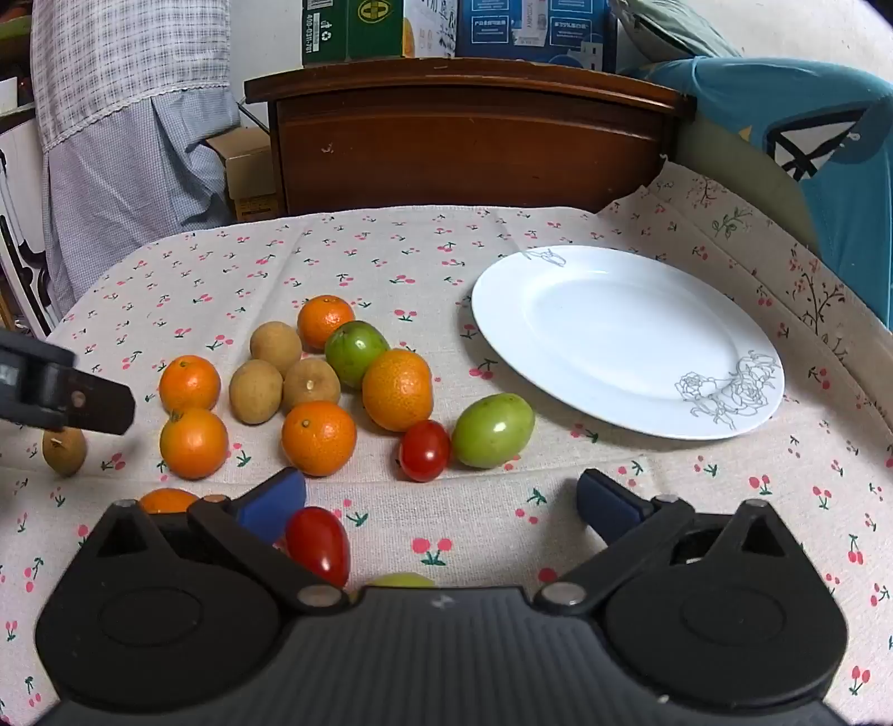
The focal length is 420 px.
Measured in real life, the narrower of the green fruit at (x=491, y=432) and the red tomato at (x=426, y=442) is the red tomato.
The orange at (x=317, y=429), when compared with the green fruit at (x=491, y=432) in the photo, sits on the left.
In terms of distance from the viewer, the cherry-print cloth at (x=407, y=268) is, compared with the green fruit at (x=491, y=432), farther.
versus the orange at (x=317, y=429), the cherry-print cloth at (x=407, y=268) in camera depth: farther
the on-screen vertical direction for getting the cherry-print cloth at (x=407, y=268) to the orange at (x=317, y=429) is down
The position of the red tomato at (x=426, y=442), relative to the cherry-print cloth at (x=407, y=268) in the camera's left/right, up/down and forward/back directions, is 1.9 cm to the right, 10.4 cm down and 14.8 cm back.
